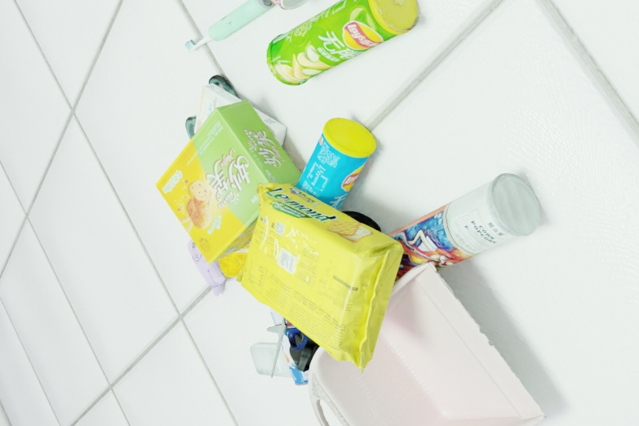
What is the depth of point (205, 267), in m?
1.302
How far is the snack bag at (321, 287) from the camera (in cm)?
93.1
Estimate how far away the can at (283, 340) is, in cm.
116.8
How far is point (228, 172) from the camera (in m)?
1.077
